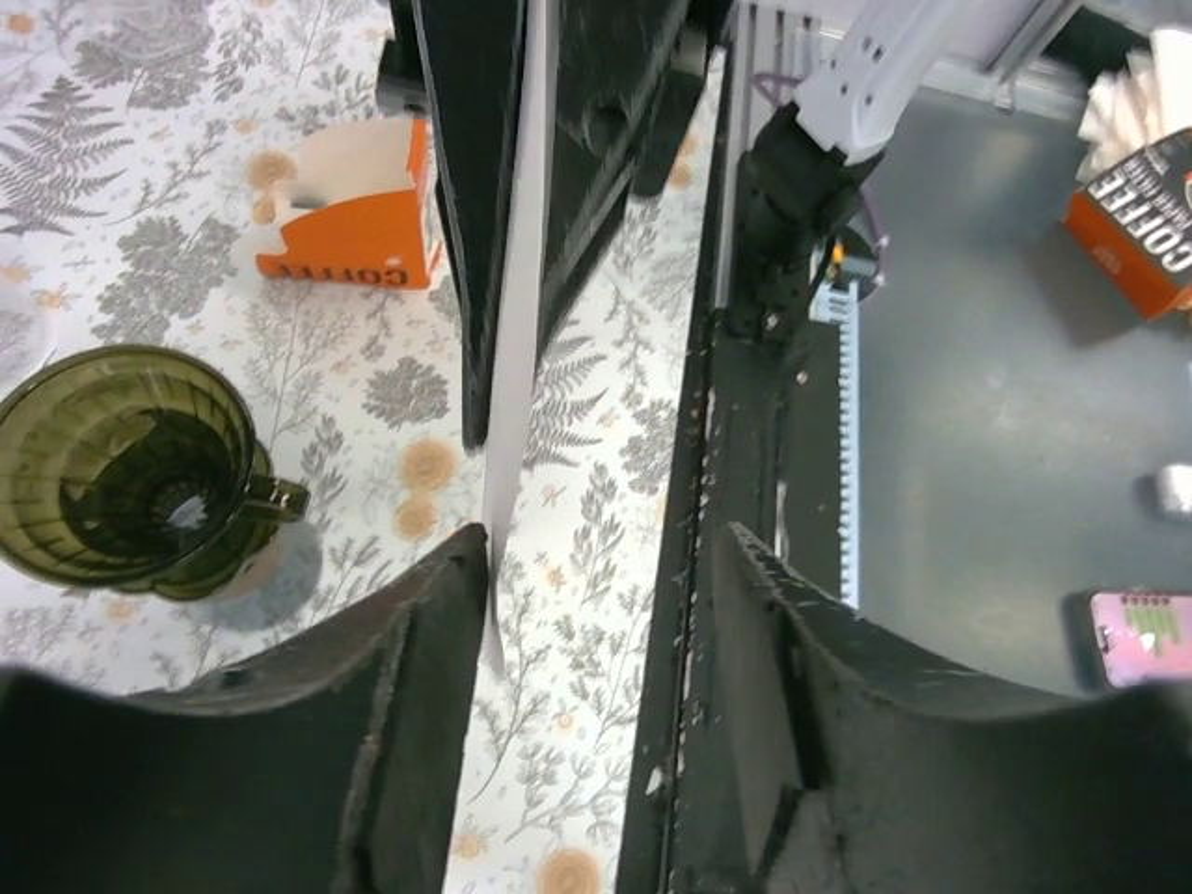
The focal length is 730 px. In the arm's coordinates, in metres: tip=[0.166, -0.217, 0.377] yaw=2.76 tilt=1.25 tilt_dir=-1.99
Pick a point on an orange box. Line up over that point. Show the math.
Orange box: pixel (358, 205)
Spot straight below the gripper: (540, 681)
Gap right in the image ~ -0.131 m
Gap up in the image ~ 0.283 m
Image right, in the arm's axes = (cos(yaw), sin(yaw)) = (cos(2.76), sin(2.76)) = (-0.928, 0.372)
Image up, in the arm's axes = (-sin(yaw), cos(yaw)) = (-0.372, -0.928)
Move = gap right * image right + gap up * image up = -0.131 * (-0.928, 0.372) + 0.283 * (-0.372, -0.928) = (0.016, -0.311) m
Target = tip + move = (0.166, -0.217) + (0.016, -0.311) = (0.182, -0.528) m
Distance to move = sqrt(0.016**2 + (-0.311)**2) = 0.311 m
Already lined up (within 0.02 m)? 0.311 >= 0.02, so no
